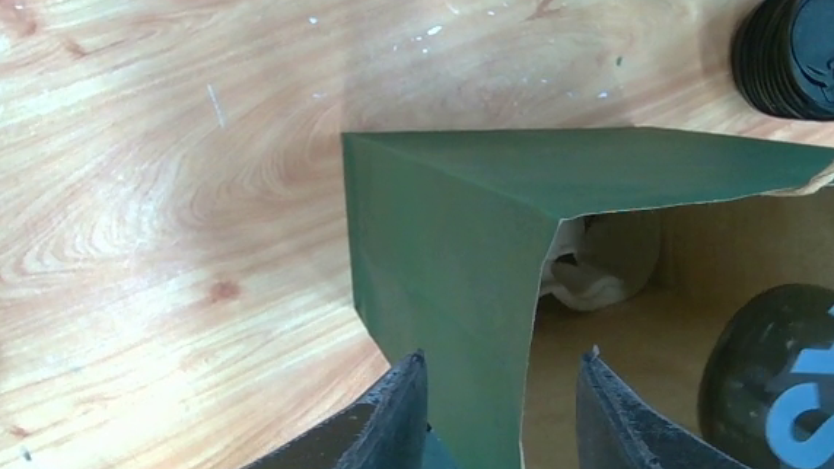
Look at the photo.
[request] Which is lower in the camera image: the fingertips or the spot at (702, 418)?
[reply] The spot at (702, 418)
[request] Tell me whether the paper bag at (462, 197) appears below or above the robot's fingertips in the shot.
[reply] Above
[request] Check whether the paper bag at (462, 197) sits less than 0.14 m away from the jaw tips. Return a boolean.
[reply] True
